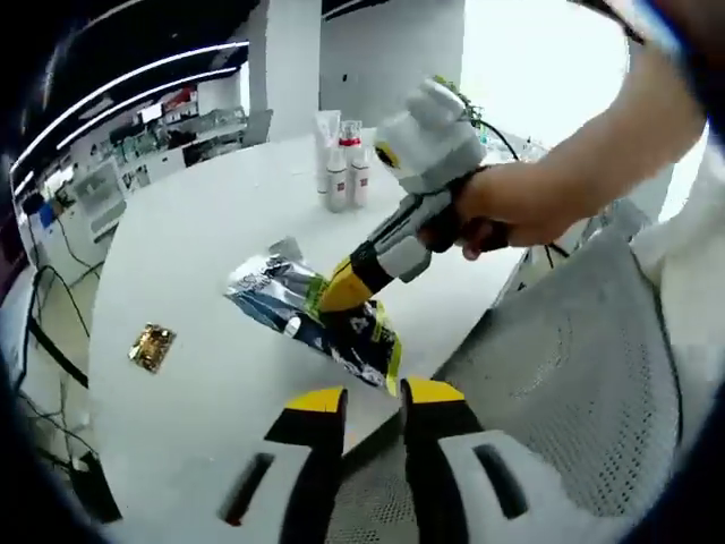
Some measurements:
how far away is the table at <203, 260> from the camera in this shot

About 0.32m.

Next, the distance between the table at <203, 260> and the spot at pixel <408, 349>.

About 0.33m.

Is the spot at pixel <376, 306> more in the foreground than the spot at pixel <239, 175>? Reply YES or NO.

YES.

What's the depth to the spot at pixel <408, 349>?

About 0.24m.

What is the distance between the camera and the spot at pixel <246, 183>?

About 0.56m.

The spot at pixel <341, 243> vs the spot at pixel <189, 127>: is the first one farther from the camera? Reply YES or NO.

NO.

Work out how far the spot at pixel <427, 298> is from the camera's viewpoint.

About 0.29m.

